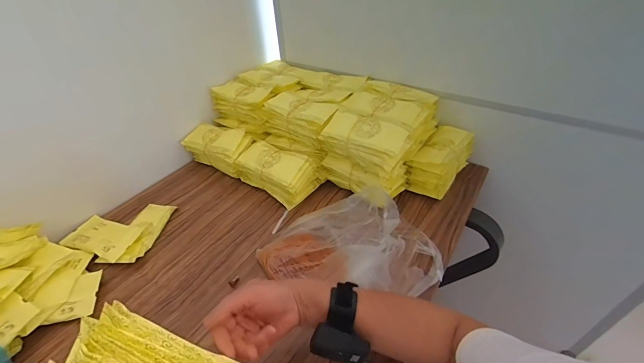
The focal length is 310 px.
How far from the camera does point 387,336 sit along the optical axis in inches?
15.47

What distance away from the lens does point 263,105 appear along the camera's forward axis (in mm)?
752

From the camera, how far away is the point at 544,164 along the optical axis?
0.910 metres

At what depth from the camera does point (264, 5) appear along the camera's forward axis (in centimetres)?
89.3

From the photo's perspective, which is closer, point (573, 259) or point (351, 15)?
point (351, 15)

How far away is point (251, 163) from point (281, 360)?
0.413 metres

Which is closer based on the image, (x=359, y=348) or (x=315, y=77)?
(x=359, y=348)

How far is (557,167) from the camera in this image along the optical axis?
0.894m

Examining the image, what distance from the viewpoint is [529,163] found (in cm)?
94.4

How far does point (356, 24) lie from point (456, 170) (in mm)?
470

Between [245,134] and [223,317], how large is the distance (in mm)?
510

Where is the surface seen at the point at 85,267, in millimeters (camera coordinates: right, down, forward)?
(-451, 163, 583)

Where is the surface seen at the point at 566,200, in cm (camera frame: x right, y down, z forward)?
(80.7, 6.4, 101.1)

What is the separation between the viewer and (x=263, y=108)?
75.2cm

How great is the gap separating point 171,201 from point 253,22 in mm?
575

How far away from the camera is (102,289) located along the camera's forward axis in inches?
21.79

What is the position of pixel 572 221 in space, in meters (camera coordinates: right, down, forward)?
(0.876, 0.139, 1.071)

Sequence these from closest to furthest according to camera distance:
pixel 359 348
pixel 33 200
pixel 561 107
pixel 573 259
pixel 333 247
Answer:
1. pixel 359 348
2. pixel 333 247
3. pixel 561 107
4. pixel 33 200
5. pixel 573 259

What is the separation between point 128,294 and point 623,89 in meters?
0.867

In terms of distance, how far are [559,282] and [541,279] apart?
0.179ft

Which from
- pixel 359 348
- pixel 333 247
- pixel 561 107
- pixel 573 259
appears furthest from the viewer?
pixel 573 259

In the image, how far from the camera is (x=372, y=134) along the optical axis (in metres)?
0.616

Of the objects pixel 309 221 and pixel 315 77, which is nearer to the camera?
pixel 309 221
